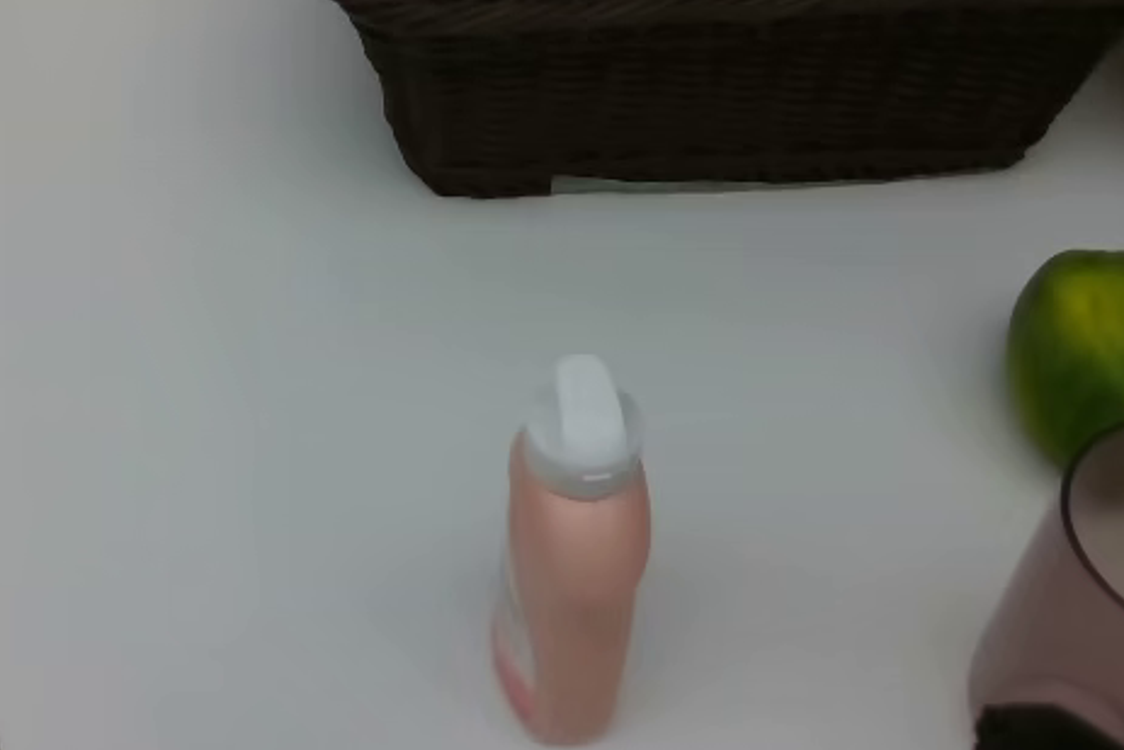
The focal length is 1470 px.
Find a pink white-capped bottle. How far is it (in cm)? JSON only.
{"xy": [578, 566], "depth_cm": 34.1}
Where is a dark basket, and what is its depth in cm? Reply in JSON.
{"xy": [724, 81], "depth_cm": 48.7}
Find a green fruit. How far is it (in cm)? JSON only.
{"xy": [1110, 353], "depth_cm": 43.3}
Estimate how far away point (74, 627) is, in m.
0.421
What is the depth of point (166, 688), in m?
0.410
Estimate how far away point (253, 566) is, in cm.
43.6
